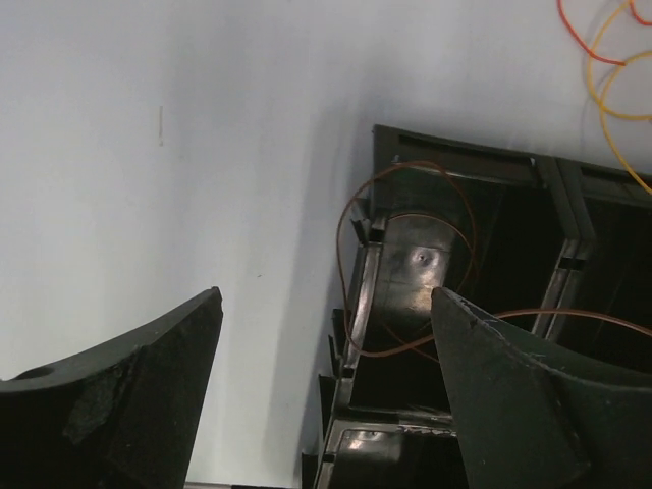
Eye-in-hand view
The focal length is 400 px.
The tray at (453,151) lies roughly 149 millimetres from the fingertips.
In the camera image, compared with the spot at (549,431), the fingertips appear higher.
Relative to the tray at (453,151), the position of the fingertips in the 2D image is lower.
